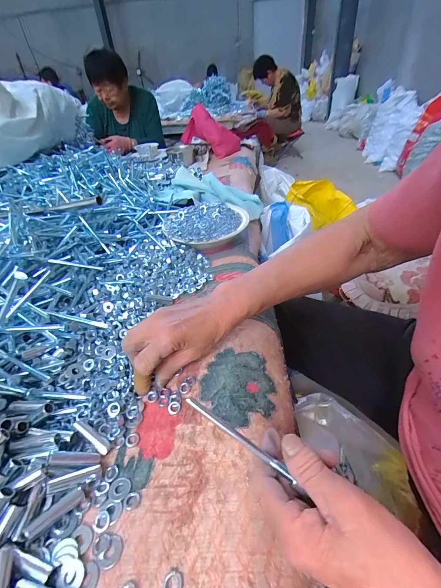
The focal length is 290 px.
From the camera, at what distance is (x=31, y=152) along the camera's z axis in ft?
2.53

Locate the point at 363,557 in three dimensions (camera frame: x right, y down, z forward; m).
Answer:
(0.079, 0.145, 0.157)

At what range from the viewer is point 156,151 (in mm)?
1285

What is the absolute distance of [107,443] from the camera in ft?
0.90

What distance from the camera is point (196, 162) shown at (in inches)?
44.43

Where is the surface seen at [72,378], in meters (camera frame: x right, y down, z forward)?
(-0.167, 0.095, 0.322)

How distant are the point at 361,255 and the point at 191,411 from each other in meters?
0.28

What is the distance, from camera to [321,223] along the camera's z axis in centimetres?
113.2

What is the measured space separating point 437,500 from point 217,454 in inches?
7.96

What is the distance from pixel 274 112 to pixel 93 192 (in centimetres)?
229.7

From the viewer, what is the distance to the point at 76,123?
91.2 centimetres

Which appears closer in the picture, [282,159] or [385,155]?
[385,155]

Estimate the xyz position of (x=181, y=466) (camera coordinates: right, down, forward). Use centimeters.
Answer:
(-3.5, 15.5, 25.7)

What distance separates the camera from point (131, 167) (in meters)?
0.79

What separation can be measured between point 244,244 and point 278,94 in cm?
247.8

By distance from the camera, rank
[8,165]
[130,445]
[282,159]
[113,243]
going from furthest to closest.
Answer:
[282,159] → [8,165] → [113,243] → [130,445]

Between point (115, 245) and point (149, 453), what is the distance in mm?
372

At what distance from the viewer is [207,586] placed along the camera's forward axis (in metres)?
0.19

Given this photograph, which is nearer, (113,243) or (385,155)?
(113,243)

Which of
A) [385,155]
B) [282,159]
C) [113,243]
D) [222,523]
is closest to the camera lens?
[222,523]

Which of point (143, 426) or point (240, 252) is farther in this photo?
point (240, 252)

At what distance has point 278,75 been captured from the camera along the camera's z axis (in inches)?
92.67

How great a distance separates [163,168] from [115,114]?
25.76 inches
